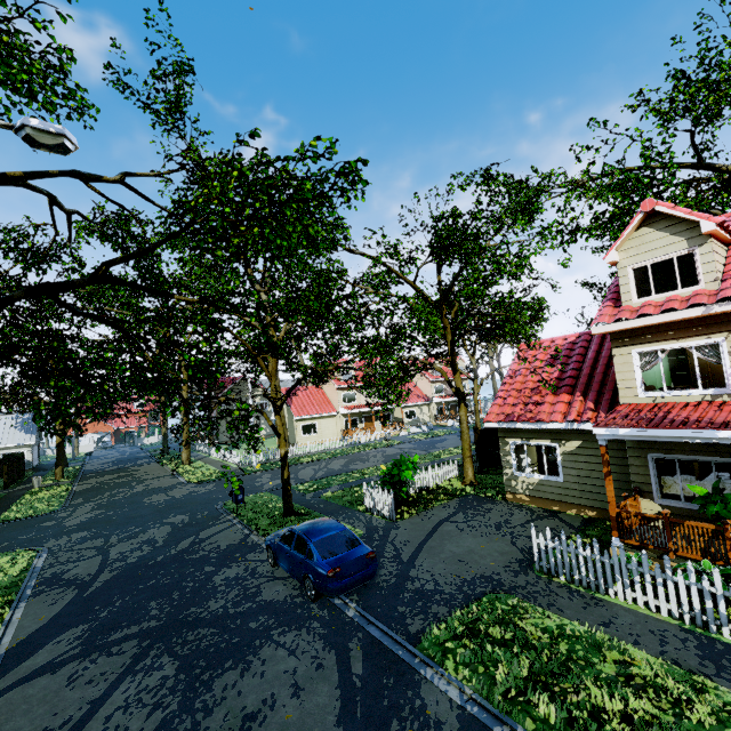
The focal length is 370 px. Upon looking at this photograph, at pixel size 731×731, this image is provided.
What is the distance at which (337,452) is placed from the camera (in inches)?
1340

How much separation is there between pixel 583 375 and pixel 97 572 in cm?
1841

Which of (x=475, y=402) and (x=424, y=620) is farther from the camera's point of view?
(x=475, y=402)

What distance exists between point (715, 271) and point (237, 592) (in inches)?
597

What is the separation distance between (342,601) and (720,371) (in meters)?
14.3

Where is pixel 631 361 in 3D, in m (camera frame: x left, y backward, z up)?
(-7.80, -10.73, 0.12)

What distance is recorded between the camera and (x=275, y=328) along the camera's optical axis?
687cm

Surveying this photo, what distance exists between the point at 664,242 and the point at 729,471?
32.5ft

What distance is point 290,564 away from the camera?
10312 mm

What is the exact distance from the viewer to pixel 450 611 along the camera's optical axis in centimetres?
825

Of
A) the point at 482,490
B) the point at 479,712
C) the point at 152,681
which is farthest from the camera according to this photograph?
the point at 482,490

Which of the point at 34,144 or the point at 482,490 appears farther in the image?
the point at 482,490

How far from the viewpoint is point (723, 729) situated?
5.02 m

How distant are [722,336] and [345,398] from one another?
35.5 meters

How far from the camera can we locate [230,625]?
28.3 ft

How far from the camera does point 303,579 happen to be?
31.7ft

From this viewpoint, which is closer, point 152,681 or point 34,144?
point 34,144

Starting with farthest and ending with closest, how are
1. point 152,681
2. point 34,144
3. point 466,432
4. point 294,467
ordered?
point 294,467, point 466,432, point 152,681, point 34,144

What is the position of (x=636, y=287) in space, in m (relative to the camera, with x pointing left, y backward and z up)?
(-8.49, -11.45, 2.45)

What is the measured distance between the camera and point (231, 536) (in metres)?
14.7

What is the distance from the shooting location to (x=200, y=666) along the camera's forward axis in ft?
24.1

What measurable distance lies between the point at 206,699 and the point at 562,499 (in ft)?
40.0

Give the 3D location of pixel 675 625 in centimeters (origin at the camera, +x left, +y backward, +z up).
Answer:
(-600, -707, -503)
